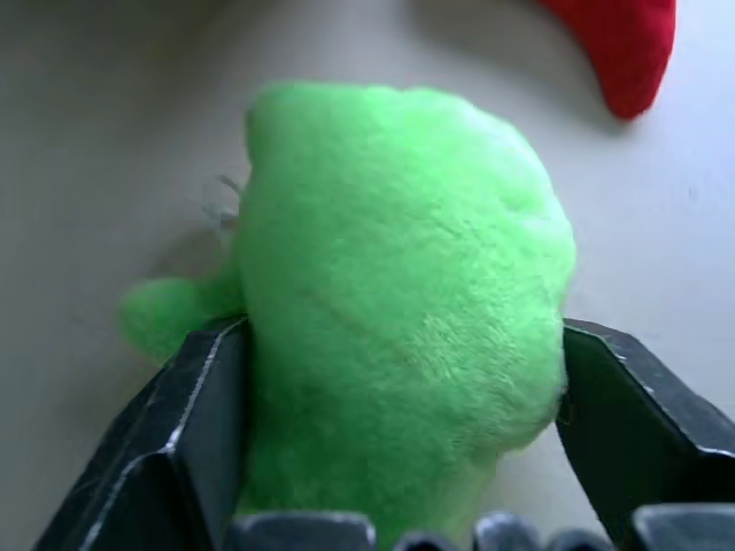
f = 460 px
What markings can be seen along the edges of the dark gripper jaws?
Pale, worn-looking lines
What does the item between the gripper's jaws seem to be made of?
Soft plush fabric
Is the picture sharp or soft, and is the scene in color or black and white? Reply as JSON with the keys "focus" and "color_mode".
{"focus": "soft", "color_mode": "color"}
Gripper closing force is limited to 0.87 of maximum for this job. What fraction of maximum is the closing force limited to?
0.87 of maximum
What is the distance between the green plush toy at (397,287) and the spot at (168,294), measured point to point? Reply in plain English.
About 2.2 inches, straight-line.
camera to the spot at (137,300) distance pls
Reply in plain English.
Close to 4.0 inches.
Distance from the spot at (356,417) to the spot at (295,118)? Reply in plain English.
Best guess: 2.3 inches.
